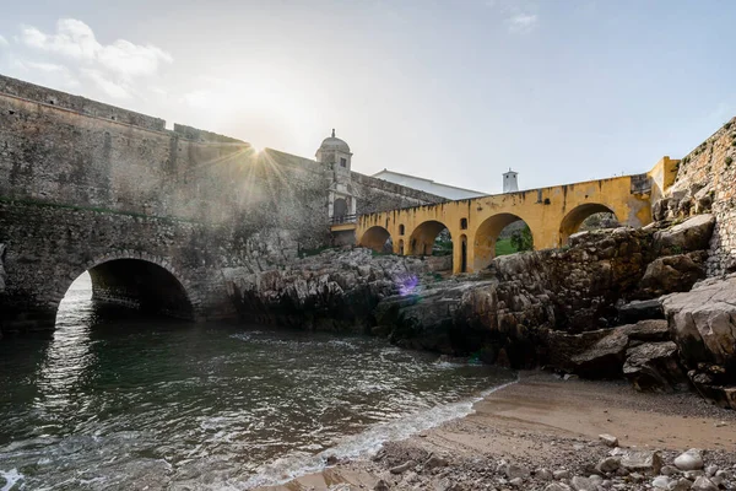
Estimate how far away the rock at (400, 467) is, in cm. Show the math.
Opposite edges: (390, 472), (414, 463)
Real size: about 33.6 cm
Size in pixels = sqrt((414 - 390)^2 + (472 - 463)^2) = 26 px
Focal length: about 390 px
Depth = focal length * real size / size in pixels = 390 * 33.6 / 26 = 504.0 cm
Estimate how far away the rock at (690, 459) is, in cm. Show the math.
Opposite edges: (673, 461), (703, 461)
Real size: about 34.8 cm
Size in pixels = 703 - 673 = 30 px
Depth = focal length * real size / size in pixels = 390 * 34.8 / 30 = 452.4 cm
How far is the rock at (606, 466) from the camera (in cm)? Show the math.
Opposite edges: (596, 466), (620, 464)
Real size: about 28.4 cm
Size in pixels = sqrt((620 - 596)^2 + (466 - 464)^2) = 24 px
Depth = focal length * real size / size in pixels = 390 * 28.4 / 24 = 461.5 cm
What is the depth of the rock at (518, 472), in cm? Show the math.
Opposite edges: (503, 472), (530, 472)
Real size: about 32.4 cm
Size in pixels = 530 - 503 = 27 px
Depth = focal length * real size / size in pixels = 390 * 32.4 / 27 = 468.0 cm
